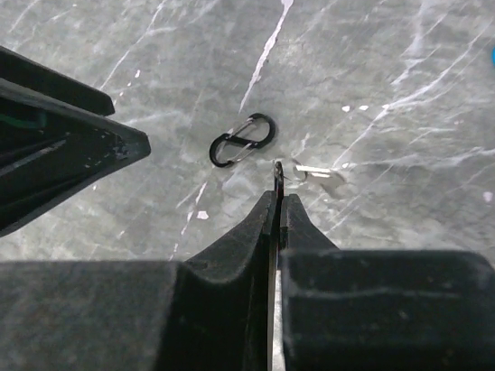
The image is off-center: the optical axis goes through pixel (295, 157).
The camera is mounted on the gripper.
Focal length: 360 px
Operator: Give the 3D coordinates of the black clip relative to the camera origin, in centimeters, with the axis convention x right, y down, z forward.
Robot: (-4.5, -1.3, 24.5)
